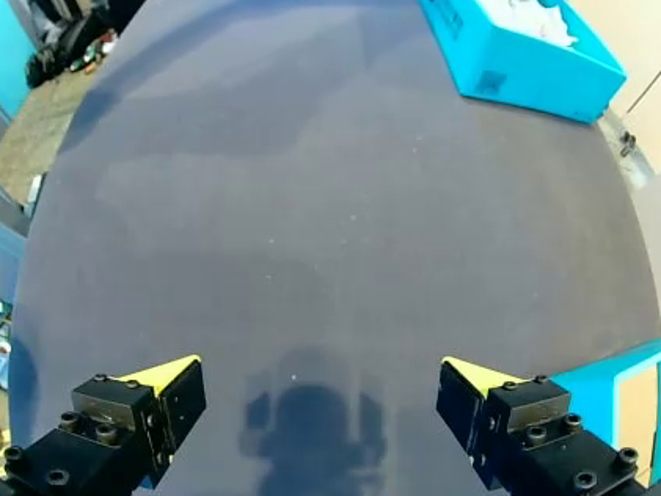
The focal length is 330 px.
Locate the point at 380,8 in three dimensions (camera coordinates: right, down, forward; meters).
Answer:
(0.103, -0.476, 0.529)

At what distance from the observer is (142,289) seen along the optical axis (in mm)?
319

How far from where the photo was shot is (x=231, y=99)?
0.418 metres

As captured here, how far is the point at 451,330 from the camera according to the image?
31.9 cm

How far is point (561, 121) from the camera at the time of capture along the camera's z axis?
1.464ft

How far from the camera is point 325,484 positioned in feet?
0.853

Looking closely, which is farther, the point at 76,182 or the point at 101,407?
the point at 76,182

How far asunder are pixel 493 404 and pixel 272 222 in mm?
308

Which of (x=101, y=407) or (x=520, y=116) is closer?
(x=101, y=407)

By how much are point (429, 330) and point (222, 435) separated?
232 millimetres

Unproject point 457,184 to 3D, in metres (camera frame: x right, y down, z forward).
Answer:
(0.157, -0.078, 0.382)

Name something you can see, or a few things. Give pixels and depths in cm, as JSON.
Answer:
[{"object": "dark table", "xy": [300, 157], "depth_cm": 38.5}]

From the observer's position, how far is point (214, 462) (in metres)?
0.261

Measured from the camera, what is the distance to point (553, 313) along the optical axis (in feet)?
1.076

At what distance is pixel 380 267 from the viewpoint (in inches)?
13.40

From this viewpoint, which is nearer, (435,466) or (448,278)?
(435,466)

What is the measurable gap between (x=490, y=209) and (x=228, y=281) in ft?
1.036

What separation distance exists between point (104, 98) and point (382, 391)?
1.961 feet
